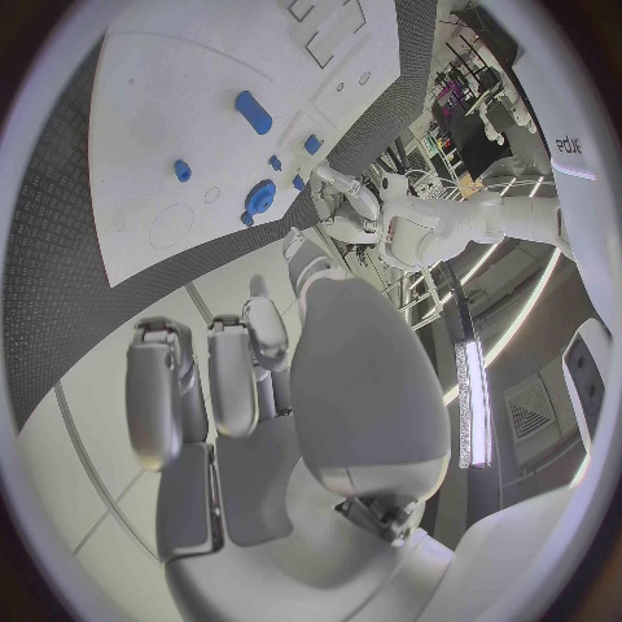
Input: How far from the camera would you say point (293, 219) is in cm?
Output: 52.2
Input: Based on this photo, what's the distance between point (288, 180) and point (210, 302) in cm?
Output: 94.2
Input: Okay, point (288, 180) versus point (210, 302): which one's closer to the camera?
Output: point (288, 180)
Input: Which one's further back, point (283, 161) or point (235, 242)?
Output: point (235, 242)
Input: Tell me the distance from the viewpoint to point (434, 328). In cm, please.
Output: 236.3
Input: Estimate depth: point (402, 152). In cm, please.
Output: 57.2
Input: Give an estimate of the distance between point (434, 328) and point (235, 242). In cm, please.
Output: 302.8
